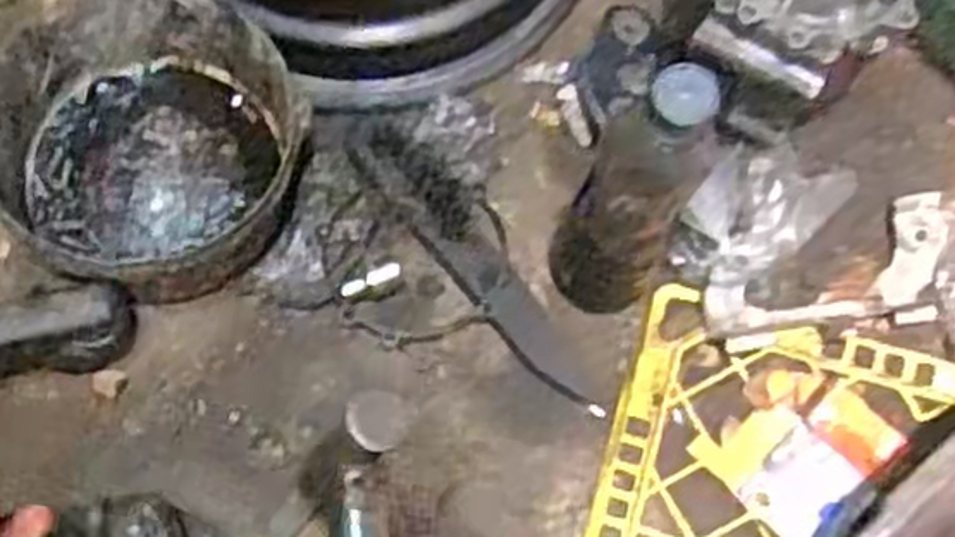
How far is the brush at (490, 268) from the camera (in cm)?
76.3
